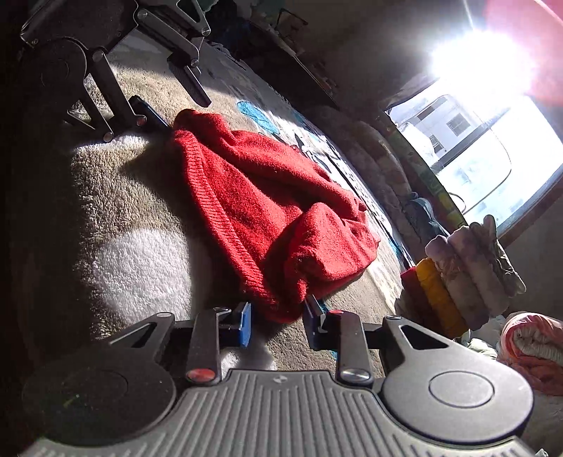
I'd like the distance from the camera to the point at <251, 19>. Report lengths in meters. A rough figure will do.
Approx. 1.20 meters
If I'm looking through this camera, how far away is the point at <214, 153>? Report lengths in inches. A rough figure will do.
Approx. 8 inches
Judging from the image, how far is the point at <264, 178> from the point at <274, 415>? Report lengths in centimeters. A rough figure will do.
Approx. 22 centimeters
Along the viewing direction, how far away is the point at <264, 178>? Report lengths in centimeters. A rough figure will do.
Approx. 24 centimeters
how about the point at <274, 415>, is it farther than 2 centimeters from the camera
Yes
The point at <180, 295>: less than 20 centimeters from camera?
Yes
